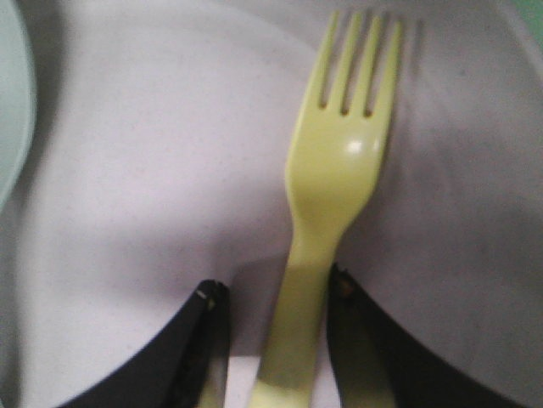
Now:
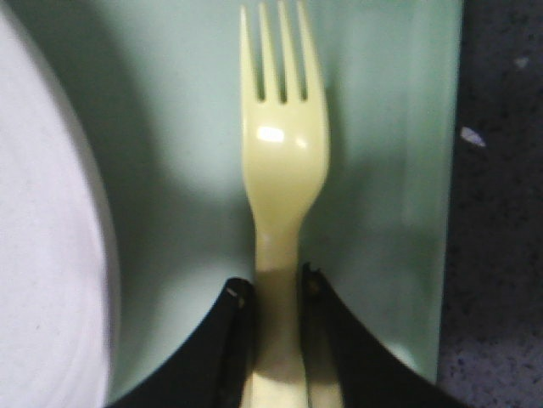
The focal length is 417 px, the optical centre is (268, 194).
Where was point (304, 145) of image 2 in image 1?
moved
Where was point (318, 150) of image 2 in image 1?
moved
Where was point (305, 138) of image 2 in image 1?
moved
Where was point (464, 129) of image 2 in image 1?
out of view
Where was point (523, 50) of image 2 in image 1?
out of view
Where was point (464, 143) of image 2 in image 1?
out of view
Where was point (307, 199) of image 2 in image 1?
moved
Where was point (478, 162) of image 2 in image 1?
out of view
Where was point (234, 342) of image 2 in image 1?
on the gripper
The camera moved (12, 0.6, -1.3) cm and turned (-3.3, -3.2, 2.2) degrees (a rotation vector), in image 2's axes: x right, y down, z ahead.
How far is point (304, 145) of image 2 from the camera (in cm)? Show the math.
Match in image 1: it moved, so can't triangulate
Depth ≈ 10.9 cm
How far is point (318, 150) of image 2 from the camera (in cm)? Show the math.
Match in image 1: it moved, so can't triangulate
Depth ≈ 10.8 cm
